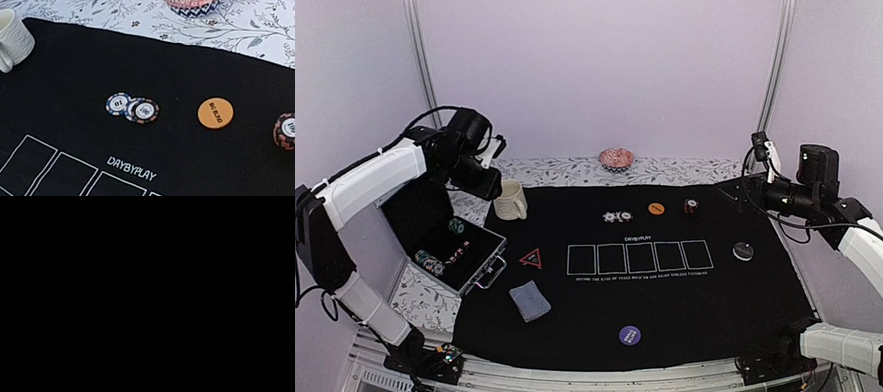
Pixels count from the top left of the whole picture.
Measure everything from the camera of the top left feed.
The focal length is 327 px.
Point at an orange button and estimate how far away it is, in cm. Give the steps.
Position in the image: (214, 113)
Opposite edges: (197, 113), (233, 113)
Size in pixels = 233 − 197 = 36 px
Actual size ≈ 4.9 cm
Depth = focal length × actual size ÷ size in pixels = 327 × 4.9 ÷ 36 = 44.5 cm
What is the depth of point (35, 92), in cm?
57.1
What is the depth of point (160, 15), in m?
0.607
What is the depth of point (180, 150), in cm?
40.4
